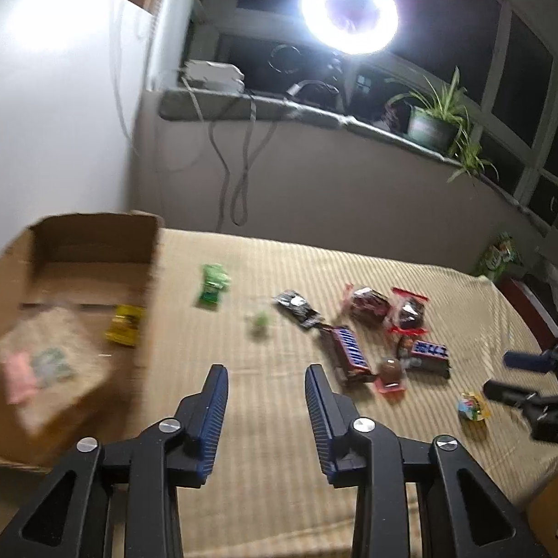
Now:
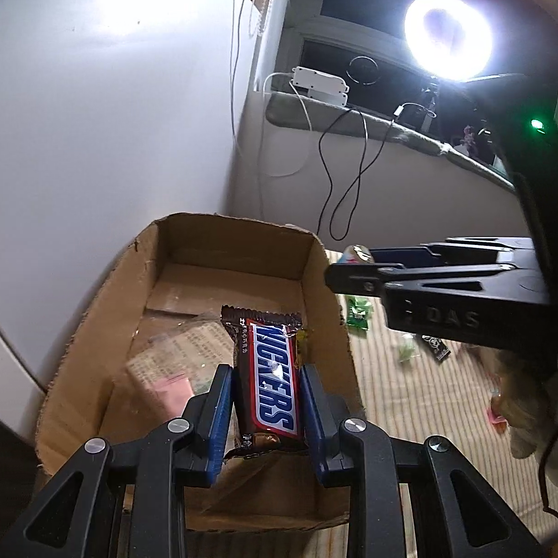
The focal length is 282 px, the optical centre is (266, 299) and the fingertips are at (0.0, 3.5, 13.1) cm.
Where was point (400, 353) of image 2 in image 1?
[254, 323]
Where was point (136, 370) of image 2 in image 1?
out of view
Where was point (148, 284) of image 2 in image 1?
[24, 282]
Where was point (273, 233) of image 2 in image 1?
[123, 221]
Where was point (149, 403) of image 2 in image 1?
[1, 372]
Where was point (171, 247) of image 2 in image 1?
[47, 247]
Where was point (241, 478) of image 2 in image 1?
[65, 425]
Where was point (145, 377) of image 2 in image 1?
[1, 353]
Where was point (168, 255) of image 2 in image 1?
[46, 254]
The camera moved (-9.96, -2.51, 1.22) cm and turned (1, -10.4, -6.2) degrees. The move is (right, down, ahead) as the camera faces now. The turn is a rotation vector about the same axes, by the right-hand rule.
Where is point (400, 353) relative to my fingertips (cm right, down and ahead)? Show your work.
Same point in image 1: (254, 323)
Lens distortion: too large to triangulate
Estimated depth ~ 25.8 cm
Right of the camera ~ 13.6 cm
Down from the camera ~ 5.4 cm
Offset = (right, down, depth) - fingertips = (13.6, 5.4, 25.8) - (0.0, 3.5, 13.1) = (13.6, 1.9, 12.7) cm
Between the fingers? no
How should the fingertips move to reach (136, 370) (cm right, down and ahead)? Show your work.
Same point in image 1: out of view, so can't triangulate
Estimated depth ~ 16.3 cm
Right of the camera ~ -8.3 cm
Down from the camera ~ 4.5 cm
Offset = (right, down, depth) - fingertips = (-8.3, 4.5, 16.3) - (0.0, 3.5, 13.1) = (-8.3, 1.0, 3.2) cm
Between the fingers? no
